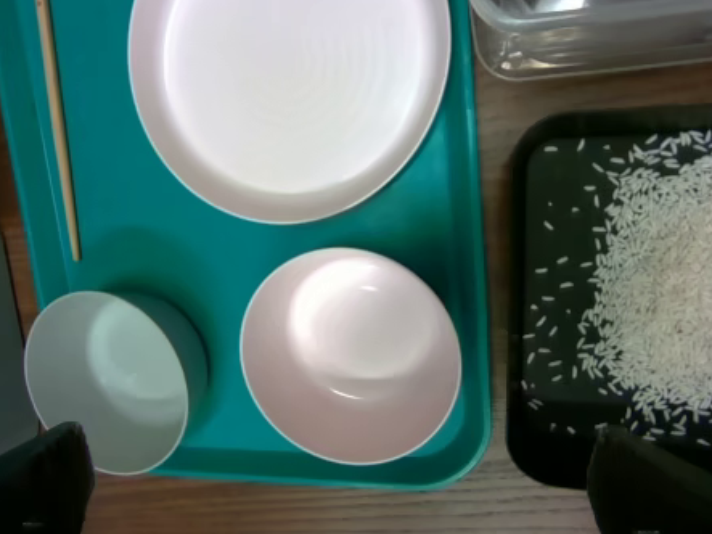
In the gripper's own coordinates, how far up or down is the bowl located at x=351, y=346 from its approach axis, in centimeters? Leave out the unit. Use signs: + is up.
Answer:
-10.3
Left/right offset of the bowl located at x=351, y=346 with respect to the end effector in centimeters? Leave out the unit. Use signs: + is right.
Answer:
0.7
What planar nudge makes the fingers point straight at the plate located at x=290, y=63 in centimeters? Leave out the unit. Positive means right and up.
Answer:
-2.9, 5.0
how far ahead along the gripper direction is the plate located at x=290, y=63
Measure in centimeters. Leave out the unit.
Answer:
24.7
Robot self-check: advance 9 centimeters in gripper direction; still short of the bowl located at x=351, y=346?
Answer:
Yes
